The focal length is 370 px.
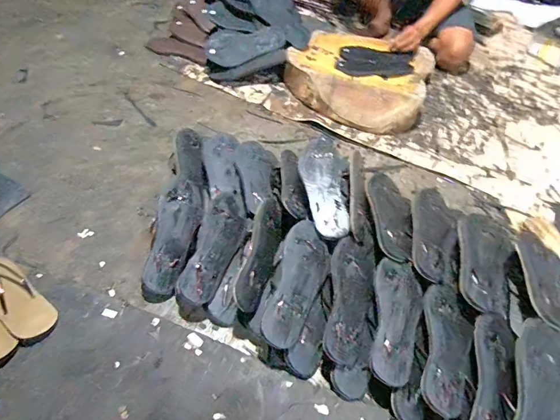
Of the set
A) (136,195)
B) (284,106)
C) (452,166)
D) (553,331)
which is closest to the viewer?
(553,331)

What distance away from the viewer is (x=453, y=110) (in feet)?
4.02

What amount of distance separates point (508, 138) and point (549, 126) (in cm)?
16.7

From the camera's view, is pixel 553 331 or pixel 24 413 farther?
pixel 553 331

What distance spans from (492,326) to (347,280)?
0.831ft

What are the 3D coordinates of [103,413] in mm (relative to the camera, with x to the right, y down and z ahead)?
(-283, 327, 598)

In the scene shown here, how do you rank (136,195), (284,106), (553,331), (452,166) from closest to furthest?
(553,331), (136,195), (452,166), (284,106)

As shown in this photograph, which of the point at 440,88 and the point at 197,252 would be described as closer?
the point at 197,252

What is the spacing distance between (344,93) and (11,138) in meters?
0.90

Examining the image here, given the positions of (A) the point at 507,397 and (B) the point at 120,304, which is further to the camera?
(B) the point at 120,304

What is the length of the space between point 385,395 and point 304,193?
40.7 cm

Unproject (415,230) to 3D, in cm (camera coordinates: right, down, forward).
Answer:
(28.2, 4.2, 78.4)

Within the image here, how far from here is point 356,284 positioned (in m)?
0.70

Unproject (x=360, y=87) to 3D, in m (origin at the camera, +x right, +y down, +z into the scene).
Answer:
(0.235, -0.356, 1.096)

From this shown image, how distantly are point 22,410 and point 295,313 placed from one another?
0.45 metres

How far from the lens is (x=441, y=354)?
631mm

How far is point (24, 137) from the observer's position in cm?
95.6

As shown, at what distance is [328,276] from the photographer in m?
0.72

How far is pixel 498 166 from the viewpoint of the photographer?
41.42 inches

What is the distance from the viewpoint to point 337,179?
2.623ft

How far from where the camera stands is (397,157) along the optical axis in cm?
105.9

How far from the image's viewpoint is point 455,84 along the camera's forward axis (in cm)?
132.2

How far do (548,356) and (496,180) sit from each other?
54.5 centimetres
